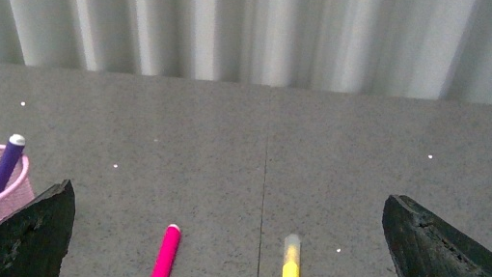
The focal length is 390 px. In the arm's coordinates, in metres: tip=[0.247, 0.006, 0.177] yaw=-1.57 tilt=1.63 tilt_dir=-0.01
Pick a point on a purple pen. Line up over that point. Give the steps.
Purple pen: pixel (4, 167)
Where the gripper would land: below the image
Offset right in the image ≈ -0.186 m
Offset up in the image ≈ 0.206 m
Image right, in the arm's axes = (cos(yaw), sin(yaw)) = (cos(-1.57), sin(-1.57)) = (0.001, -1.000)
Image up, in the arm's axes = (-sin(yaw), cos(yaw)) = (1.000, 0.001)
Move = offset right × image right + offset up × image up = -0.186 × (0.001, -1.000) + 0.206 × (1.000, 0.001) = (0.206, 0.186) m
New position = tip + move = (0.247, 0.006) + (0.206, 0.186) = (0.453, 0.192) m
Distance to move = √(0.206² + 0.186²) = 0.278 m
Already lined up (within 0.02 m)? 0.278 ≥ 0.02, so no
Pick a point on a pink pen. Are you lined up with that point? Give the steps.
Pink pen: pixel (160, 269)
Where the gripper would land: below the image
Offset right in the image ≈ -0.049 m
Offset up in the image ≈ 0.172 m
Image right, in the arm's axes = (cos(yaw), sin(yaw)) = (cos(-1.57), sin(-1.57)) = (0.001, -1.000)
Image up, in the arm's axes = (-sin(yaw), cos(yaw)) = (1.000, 0.001)
Move = offset right × image right + offset up × image up = -0.049 × (0.001, -1.000) + 0.172 × (1.000, 0.001) = (0.172, 0.049) m
New position = tip + move = (0.247, 0.006) + (0.172, 0.049) = (0.419, 0.055) m
Distance to move = √(0.172² + 0.049²) = 0.179 m
Lined up (within 0.02 m)? 0.179 ≥ 0.02, so no
